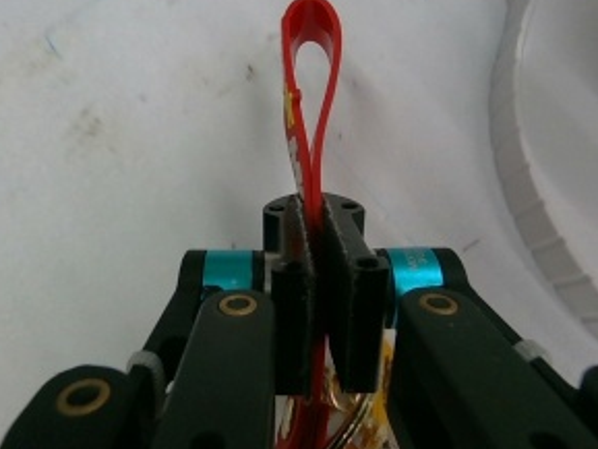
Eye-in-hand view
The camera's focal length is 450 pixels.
Query: How long would a straight line from point <36, 338> to the red strap at <311, 63> be?
Result: 0.117 metres.
Query: I'd like to know the distance between point <481, 270> and point <356, 361>.
Result: 0.061 metres.
Query: Where along the depth axis is the red strap at <311, 63>, counting from the camera?
Result: 0.143 metres.
